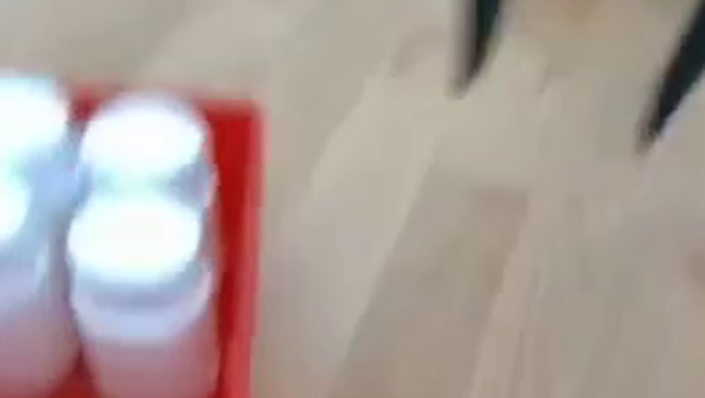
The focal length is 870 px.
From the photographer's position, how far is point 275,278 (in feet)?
1.174

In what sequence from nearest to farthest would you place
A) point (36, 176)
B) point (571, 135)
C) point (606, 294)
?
point (36, 176) → point (606, 294) → point (571, 135)

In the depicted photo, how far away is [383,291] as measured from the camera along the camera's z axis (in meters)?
0.356

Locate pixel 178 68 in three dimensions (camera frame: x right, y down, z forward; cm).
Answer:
(-7.6, -5.9, 44.4)

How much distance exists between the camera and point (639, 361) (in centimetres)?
33.5

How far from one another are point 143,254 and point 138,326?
0.079 feet

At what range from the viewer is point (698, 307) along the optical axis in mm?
357

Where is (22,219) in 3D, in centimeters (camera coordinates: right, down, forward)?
(-9.1, 0.7, 27.8)

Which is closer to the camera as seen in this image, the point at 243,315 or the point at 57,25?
the point at 243,315

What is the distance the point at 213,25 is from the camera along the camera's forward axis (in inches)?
18.55

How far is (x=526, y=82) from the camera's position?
46.1cm

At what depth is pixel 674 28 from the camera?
1.677 feet

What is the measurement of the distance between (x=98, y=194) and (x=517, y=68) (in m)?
0.251

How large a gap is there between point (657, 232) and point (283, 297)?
17.2 cm

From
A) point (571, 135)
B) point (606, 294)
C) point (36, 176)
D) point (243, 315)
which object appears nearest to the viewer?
point (243, 315)

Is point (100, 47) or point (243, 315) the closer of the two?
point (243, 315)

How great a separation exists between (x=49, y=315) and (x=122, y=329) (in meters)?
0.025

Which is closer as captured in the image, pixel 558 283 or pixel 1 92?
pixel 1 92

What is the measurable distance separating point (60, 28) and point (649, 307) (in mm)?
302

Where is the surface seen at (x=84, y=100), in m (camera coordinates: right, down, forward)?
(-0.091, -0.033, 0.343)

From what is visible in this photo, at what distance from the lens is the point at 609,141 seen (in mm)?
433

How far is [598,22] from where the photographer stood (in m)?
0.507
